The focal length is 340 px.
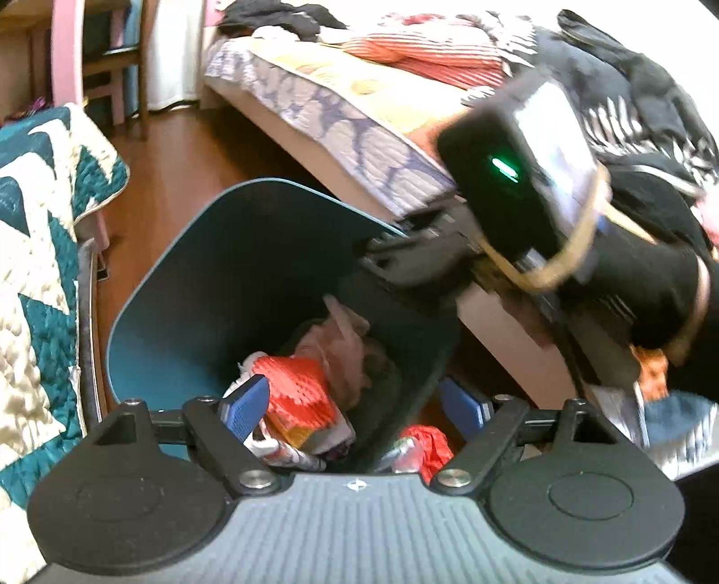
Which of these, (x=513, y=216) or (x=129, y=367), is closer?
(x=513, y=216)

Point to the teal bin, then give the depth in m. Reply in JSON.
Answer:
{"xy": [188, 288], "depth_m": 0.279}

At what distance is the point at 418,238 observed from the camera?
18.0 centimetres

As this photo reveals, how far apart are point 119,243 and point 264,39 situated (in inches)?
35.90

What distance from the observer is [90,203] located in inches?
17.83

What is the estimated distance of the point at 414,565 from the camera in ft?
0.12

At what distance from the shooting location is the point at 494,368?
1.915 ft

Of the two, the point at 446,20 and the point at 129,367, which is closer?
the point at 129,367

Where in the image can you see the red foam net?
[294, 395]

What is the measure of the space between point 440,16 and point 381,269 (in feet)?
2.74

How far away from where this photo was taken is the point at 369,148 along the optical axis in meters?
0.47

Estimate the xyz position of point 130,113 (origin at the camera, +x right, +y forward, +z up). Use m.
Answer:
(-1.140, 1.216, 0.939)

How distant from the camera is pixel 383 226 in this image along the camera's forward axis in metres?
0.23

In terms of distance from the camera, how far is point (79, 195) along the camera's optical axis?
41.4cm

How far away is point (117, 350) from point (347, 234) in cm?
21.0

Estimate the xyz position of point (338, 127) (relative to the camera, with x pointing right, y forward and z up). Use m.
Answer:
(-0.032, 0.532, 0.300)

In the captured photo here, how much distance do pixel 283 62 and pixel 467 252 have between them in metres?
0.77

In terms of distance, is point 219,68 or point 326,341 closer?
point 326,341

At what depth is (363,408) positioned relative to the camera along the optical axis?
391 millimetres

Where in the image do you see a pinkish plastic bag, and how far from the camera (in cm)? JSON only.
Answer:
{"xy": [345, 342], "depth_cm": 39.1}
